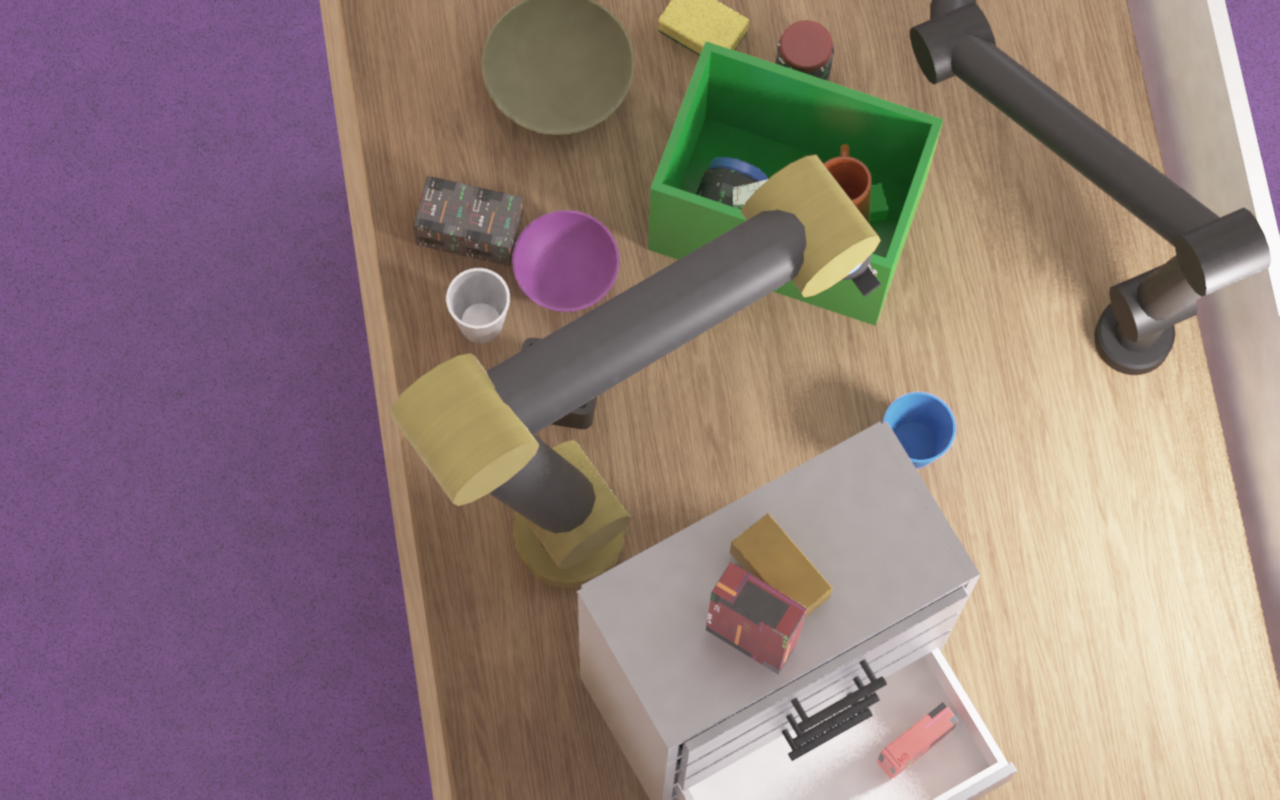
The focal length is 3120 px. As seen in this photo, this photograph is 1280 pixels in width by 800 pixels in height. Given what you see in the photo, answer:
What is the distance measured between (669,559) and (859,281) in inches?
15.88

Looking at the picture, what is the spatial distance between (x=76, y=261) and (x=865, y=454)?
1.872m

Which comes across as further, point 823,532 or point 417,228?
point 417,228

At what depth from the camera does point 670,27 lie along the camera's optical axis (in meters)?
3.943

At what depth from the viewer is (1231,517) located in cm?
380.7

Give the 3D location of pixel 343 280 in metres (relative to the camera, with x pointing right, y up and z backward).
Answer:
(-0.458, 0.185, -4.820)

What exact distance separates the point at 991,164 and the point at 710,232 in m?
0.411

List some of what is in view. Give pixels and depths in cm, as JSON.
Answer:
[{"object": "cup", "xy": [478, 304], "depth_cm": 386.8}]

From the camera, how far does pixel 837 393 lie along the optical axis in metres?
3.845

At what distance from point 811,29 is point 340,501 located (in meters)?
1.243

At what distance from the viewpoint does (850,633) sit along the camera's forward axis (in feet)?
10.785

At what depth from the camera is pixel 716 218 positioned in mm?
3703

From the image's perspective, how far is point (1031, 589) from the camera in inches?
148.74

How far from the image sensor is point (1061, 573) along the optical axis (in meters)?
3.784

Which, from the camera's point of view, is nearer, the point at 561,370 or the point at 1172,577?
the point at 561,370

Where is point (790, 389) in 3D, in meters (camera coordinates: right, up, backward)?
(0.186, 0.013, -3.846)

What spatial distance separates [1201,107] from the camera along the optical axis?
12.504 feet

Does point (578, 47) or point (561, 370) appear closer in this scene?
point (561, 370)
